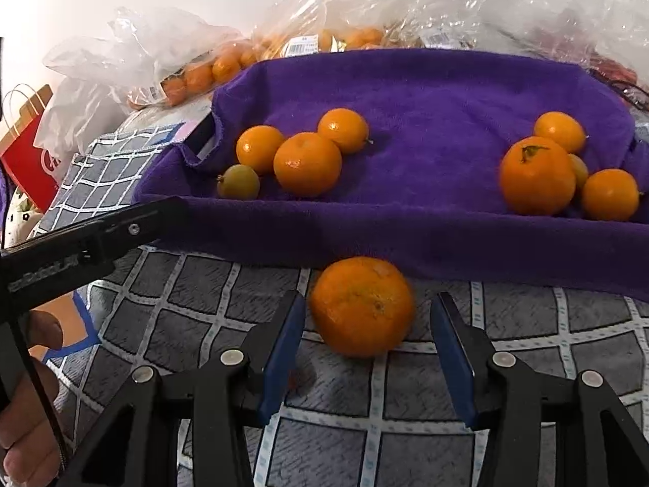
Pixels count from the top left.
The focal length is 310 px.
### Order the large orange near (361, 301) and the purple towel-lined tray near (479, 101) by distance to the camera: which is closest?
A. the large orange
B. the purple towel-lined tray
A

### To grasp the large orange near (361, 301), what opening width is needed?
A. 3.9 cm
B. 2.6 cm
A

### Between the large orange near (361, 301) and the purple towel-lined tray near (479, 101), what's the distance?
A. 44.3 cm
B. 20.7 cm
B

